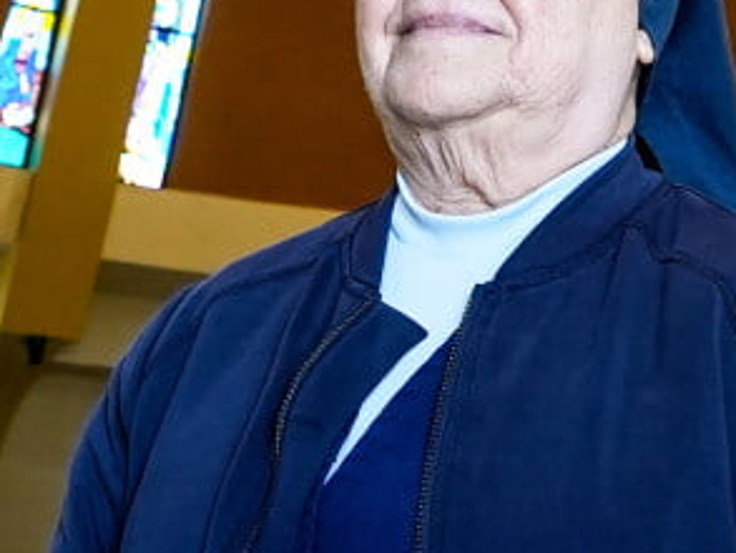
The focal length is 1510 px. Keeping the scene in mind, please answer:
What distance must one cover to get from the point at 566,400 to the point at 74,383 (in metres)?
8.53

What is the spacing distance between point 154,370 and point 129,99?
23.4ft

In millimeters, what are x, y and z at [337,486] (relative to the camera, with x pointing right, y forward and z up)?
(-21, 1016, -141)

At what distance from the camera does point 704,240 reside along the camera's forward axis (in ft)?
3.47

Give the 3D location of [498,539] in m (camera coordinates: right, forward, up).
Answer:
(0.08, 0.93, -0.16)

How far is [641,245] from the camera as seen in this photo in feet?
3.48

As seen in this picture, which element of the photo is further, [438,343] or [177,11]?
[177,11]

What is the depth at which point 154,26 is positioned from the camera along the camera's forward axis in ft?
29.4

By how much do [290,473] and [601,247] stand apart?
0.27 metres

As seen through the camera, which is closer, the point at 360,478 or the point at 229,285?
the point at 360,478

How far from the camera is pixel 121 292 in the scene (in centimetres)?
902

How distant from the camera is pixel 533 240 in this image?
3.53 ft

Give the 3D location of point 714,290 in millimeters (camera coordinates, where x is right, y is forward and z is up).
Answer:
(222, 1006, -9)

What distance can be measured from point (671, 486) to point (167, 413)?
0.42 m

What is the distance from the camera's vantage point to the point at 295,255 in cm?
125

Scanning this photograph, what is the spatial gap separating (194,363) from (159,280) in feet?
25.0

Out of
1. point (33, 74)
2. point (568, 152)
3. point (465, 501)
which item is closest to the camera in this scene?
point (465, 501)

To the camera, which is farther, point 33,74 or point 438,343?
point 33,74

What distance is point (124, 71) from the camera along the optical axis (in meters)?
8.15

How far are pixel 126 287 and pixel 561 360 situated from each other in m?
8.09

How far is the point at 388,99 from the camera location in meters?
1.15

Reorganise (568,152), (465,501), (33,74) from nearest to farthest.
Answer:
(465,501)
(568,152)
(33,74)

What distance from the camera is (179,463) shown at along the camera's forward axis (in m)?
1.10
